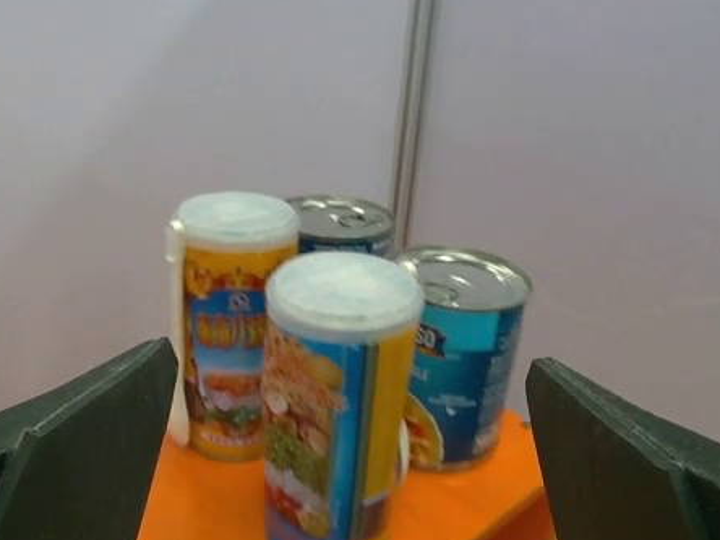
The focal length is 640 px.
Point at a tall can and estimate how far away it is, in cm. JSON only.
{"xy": [235, 237], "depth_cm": 31.3}
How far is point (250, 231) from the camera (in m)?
0.32
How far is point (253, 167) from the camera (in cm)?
77.9
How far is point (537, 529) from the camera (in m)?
0.43
